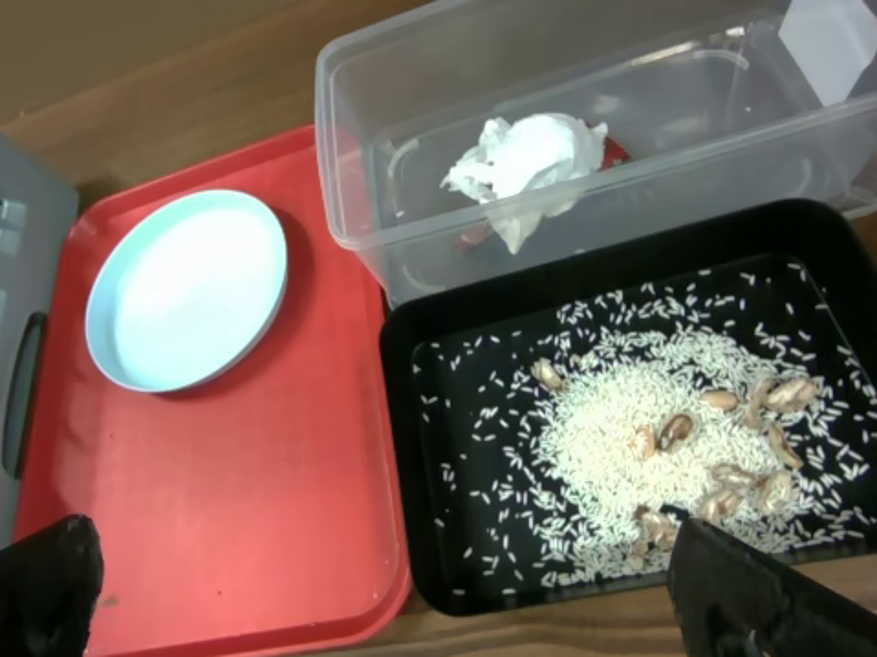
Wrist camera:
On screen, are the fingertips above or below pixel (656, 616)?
above

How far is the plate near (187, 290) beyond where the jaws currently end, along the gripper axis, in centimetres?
39.2 cm

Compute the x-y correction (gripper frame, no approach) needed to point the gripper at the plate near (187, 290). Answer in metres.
left by 0.167 m, down by 0.106 m

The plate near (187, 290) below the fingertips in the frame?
no

